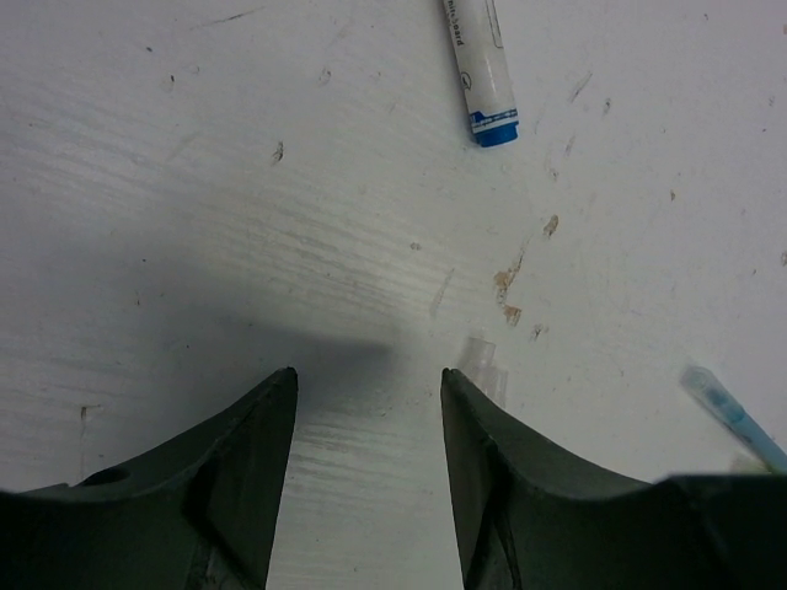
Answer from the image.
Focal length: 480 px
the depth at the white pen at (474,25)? In camera coordinates, the white pen at (474,25) has a depth of 14.8 centimeters.
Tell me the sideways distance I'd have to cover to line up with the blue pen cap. Measured left/right from the fingertips, the blue pen cap sits 4.3 centimeters right.
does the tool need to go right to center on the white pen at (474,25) yep
